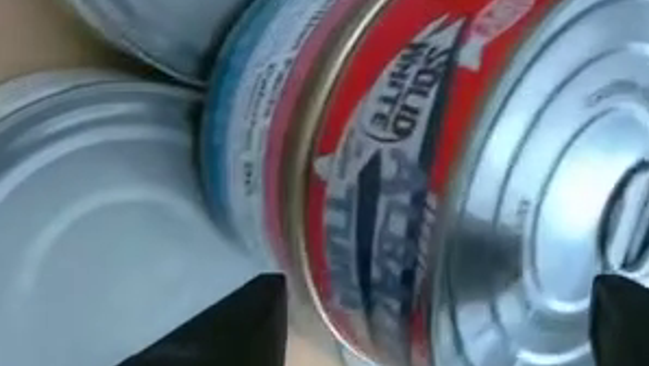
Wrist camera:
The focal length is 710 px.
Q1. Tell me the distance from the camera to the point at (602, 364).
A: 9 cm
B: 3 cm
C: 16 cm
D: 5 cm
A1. A

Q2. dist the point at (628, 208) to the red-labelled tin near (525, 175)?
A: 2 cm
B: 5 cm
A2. A

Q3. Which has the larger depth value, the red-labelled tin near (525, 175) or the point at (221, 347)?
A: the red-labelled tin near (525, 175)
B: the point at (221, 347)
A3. A

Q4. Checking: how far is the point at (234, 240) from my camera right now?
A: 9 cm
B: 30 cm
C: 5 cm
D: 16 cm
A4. D

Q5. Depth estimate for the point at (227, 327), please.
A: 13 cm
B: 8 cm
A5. B

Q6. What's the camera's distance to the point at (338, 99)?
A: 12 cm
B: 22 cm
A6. A

